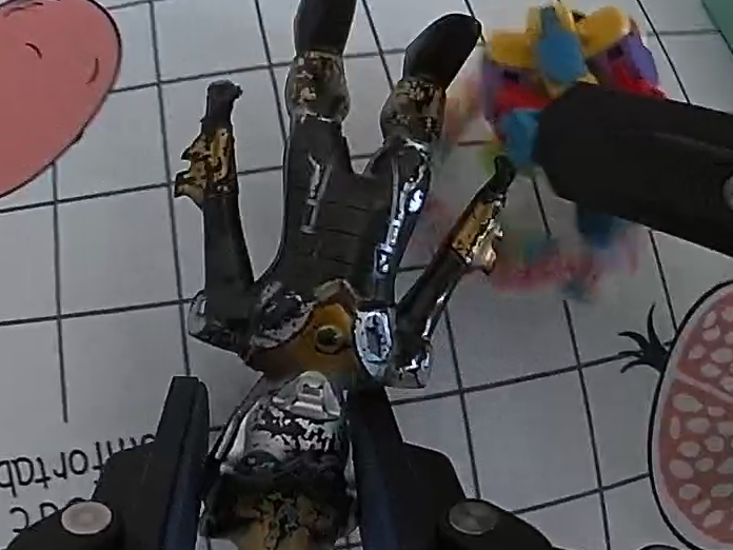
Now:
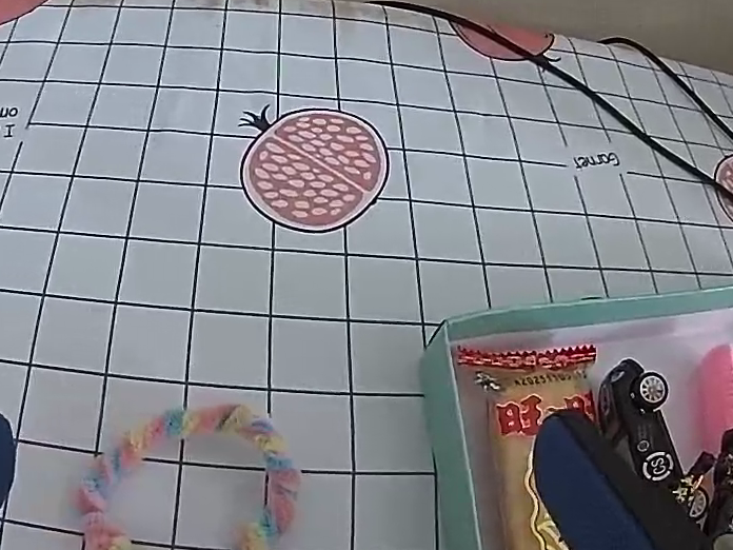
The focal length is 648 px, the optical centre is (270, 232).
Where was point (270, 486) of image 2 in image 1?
hidden
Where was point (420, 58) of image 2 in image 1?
out of view
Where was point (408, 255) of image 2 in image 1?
out of view
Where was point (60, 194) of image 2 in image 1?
out of view
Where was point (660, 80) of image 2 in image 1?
out of view
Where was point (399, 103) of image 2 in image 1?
out of view
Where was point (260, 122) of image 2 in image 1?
out of view
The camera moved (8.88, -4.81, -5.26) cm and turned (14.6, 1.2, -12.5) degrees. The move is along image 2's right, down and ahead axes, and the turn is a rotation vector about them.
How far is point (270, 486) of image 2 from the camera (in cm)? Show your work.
Match in image 1: hidden, so can't triangulate
Estimated depth ~ 20.4 cm
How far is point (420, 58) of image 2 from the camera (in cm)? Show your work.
Match in image 1: out of view, so can't triangulate
Estimated depth ~ 32.7 cm
